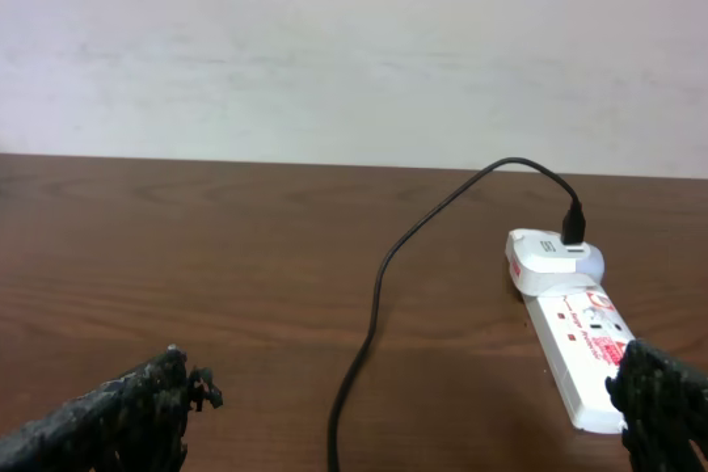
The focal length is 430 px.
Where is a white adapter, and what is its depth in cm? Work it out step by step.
Location: (556, 270)
Endpoints: (540, 342), (616, 310)
Size in the image = √((616 − 540)² + (342 − 310)²) = 82 px
True size ≈ 6.7 cm
Depth = focal length × true size ÷ size in the image = 430 × 6.7 ÷ 82 = 35.1 cm
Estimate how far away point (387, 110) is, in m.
0.583
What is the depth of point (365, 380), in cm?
30.0
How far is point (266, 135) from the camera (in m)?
0.603
